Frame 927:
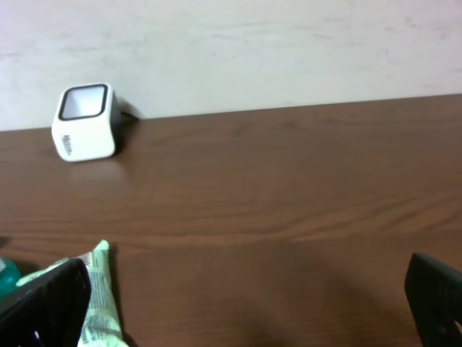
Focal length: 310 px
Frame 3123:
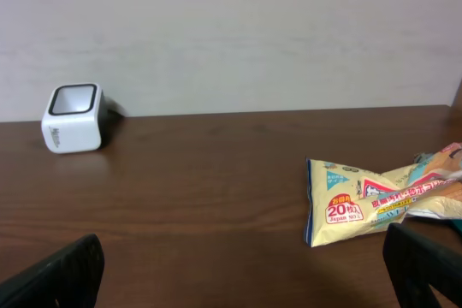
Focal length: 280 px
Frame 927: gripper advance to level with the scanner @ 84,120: 14.6 inches.
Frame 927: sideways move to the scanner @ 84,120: 9.2 inches to the left.
